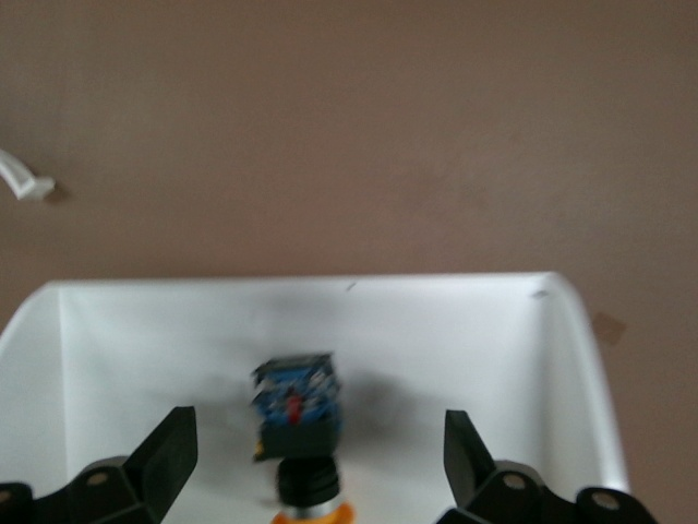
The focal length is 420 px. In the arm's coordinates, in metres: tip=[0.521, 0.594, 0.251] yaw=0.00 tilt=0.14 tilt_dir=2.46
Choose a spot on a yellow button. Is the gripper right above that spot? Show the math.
Yellow button: at (260, 449)
Spot straight below the gripper: (347, 362)
Gap right in the picture ≈ -0.047 m
Gap up in the picture ≈ -0.043 m
Picture right, in the arm's axes = (cos(yaw), sin(yaw)) = (cos(0.00), sin(0.00)) = (1.000, 0.000)
Picture up, in the arm's axes = (-sin(yaw), cos(yaw)) = (0.000, 1.000)
Move = gap right × picture right + gap up × picture up = -0.047 × (1.000, 0.000) + (-0.043) × (0.000, 1.000) = (-0.047, -0.043) m
New position = tip + move = (0.521, 0.594) + (-0.047, -0.043) = (0.474, 0.551) m
Length of the move = √((-0.047)² + (-0.043)²) = 0.064 m
Lined up (within 0.02 m)? 0.064 ≥ 0.02, so no
